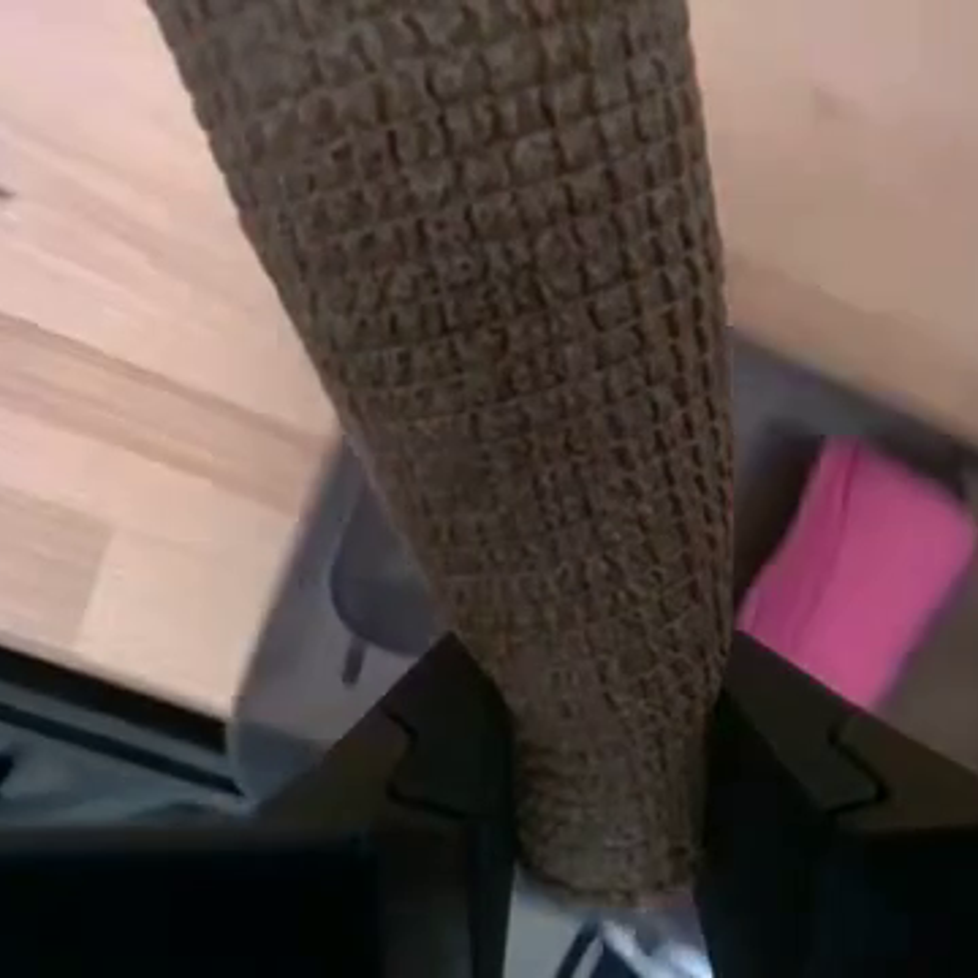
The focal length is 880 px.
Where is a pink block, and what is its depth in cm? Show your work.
Location: (851, 588)
Opposite edges: (787, 532), (934, 616)
Size in pixels = √((934 − 787)² + (616 − 532)²) = 169 px
Real size ≈ 4.3 cm
Depth = focal length × real size / size in pixels = 880 × 4.3 / 169 = 22.4 cm
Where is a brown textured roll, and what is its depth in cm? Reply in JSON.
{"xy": [457, 137], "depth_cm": 6.0}
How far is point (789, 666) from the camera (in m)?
0.08
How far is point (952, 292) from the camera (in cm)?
25.4
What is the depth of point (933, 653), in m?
0.29
